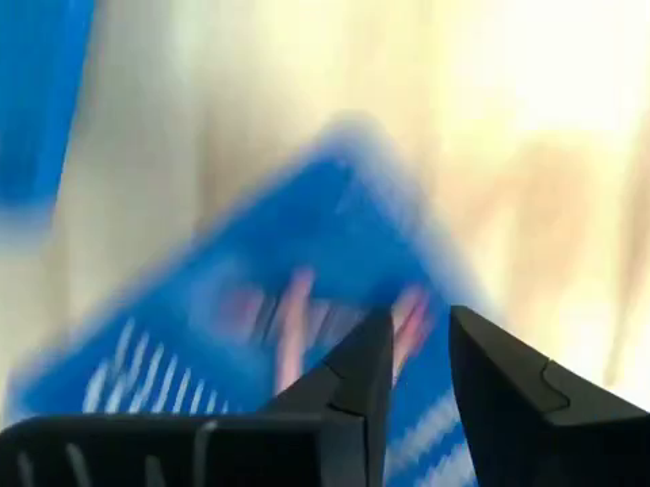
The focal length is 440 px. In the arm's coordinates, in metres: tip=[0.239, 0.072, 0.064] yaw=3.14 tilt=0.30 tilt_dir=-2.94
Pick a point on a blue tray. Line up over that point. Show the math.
Blue tray: at (20, 39)
Spot straight below the gripper: (355, 239)
Gap right in the picture ≈ -0.100 m
Gap up in the picture ≈ 0.070 m
Picture right, in the arm's axes = (cos(yaw), sin(yaw)) = (cos(3.14), sin(3.14)) = (-1.000, 0.002)
Picture up, in the arm's axes = (-sin(yaw), cos(yaw)) = (-0.002, -1.000)
Move = gap right × picture right + gap up × picture up = -0.100 × (-1.000, 0.002) + 0.070 × (-0.002, -1.000) = (0.100, -0.070) m
Target = tip + move = (0.239, 0.072) + (0.100, -0.070) = (0.339, 0.002) m
Distance to move = √(0.100² + (-0.070)²) = 0.122 m
Lined up before the move (within 0.02 m)? 0.122 ≥ 0.02, so no
